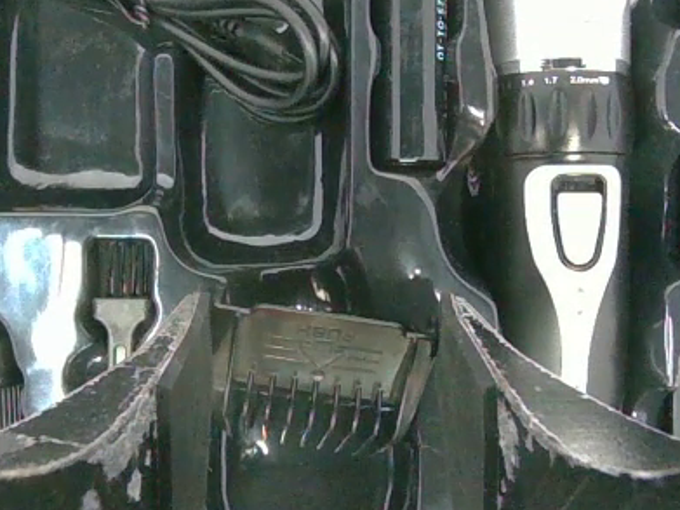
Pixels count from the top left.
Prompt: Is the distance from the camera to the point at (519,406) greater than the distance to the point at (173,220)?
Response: No

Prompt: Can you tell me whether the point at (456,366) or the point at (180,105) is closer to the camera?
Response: point at (456,366)

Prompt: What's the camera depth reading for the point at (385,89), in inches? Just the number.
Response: 6.3

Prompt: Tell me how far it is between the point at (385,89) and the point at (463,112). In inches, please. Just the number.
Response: 0.8

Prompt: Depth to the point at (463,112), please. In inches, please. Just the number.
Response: 6.4

